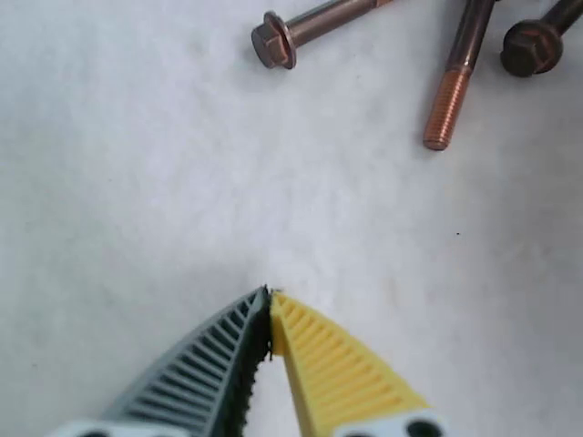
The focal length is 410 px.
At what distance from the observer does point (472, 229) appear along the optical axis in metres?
0.144

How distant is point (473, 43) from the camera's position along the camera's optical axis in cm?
14.8

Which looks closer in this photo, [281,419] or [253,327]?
[253,327]

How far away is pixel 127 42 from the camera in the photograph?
0.523 ft

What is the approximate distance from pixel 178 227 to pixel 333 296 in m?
0.060

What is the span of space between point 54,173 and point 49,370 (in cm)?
6.9

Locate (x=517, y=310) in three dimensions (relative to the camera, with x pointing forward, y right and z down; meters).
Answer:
(0.139, 0.076, 0.030)

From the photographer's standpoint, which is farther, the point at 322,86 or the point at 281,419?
the point at 322,86

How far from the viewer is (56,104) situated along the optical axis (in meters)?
0.156

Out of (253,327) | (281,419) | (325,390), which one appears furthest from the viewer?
(281,419)

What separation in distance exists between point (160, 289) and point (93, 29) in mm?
105

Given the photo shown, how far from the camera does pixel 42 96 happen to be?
157 millimetres

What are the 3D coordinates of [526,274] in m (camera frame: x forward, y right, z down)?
(0.140, 0.079, 0.018)

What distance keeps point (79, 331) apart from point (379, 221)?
110mm

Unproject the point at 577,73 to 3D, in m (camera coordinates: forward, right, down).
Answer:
(0.150, 0.104, -0.054)

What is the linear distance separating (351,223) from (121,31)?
0.115m

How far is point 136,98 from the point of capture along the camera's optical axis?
156 millimetres

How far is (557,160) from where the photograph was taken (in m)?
0.145

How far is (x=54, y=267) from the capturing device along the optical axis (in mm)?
146

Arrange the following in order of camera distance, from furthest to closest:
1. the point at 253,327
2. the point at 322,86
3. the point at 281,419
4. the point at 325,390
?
1. the point at 322,86
2. the point at 281,419
3. the point at 253,327
4. the point at 325,390

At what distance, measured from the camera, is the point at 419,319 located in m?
0.139

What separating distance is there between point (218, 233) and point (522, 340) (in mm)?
109
